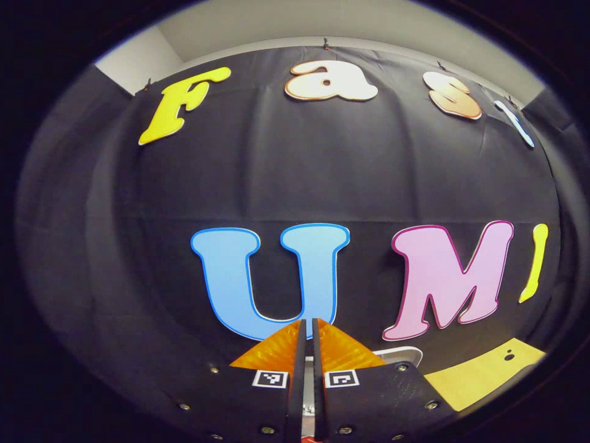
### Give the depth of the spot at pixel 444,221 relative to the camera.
0.322 m.

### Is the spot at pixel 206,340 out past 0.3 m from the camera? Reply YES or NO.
YES.

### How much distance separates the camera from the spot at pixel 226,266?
0.387 m.

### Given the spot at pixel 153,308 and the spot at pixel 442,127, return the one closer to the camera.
The spot at pixel 442,127.

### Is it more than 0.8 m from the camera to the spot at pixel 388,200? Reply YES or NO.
NO.

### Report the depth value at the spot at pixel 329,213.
0.369 m.

